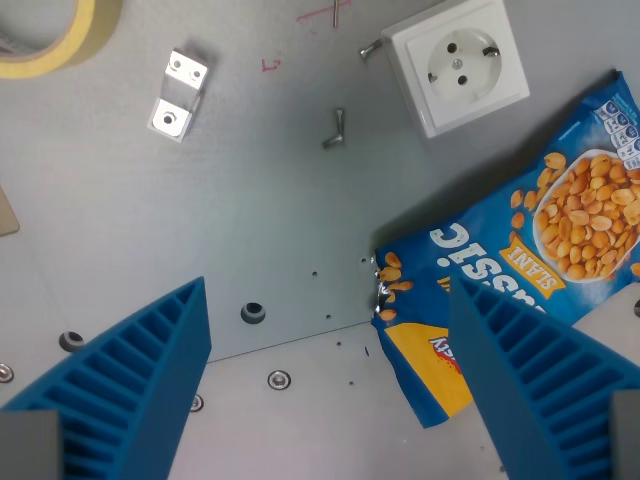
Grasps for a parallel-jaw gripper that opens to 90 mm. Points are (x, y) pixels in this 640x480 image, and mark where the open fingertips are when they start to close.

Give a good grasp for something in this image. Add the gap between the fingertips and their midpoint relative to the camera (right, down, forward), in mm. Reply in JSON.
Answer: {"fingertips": [[148, 76], [217, 109]], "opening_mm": 45, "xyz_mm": [-87, -96, 379]}

